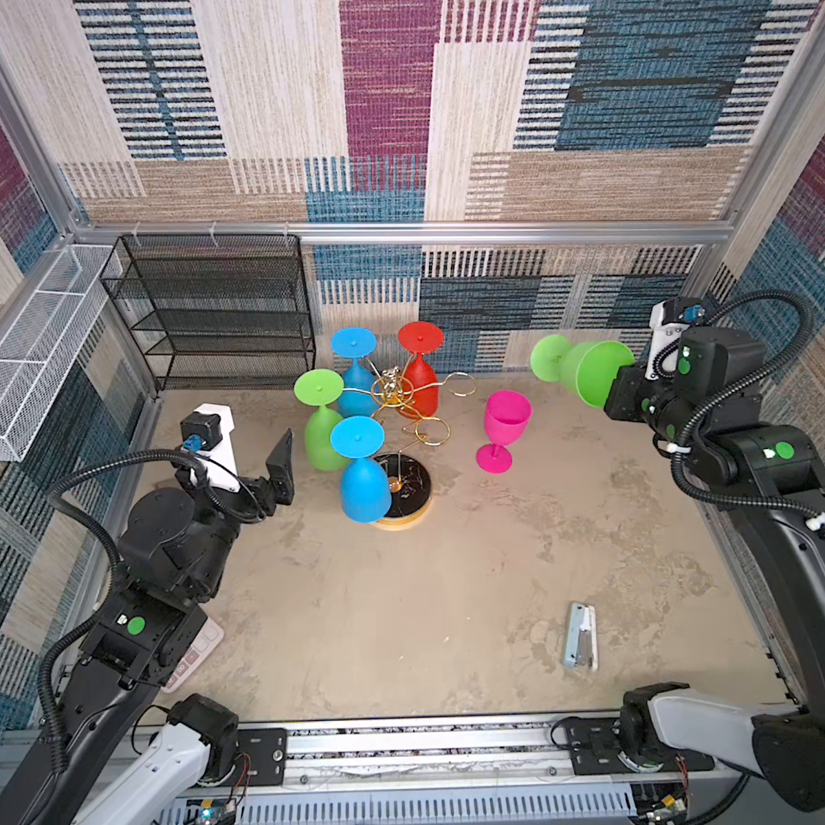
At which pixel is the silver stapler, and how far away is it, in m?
(581, 621), 0.849 m
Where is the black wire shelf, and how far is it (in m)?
(248, 299), 1.101 m
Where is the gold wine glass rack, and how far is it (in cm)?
(410, 484), 101.9 cm
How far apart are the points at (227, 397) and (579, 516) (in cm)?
79.5
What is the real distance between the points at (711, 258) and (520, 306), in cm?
36.3
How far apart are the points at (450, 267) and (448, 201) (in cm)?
14.2
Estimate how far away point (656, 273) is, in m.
1.071
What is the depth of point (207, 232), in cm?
93.0
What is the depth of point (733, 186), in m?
0.921
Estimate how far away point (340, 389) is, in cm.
79.1
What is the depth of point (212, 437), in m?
0.499
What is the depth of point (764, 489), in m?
0.429
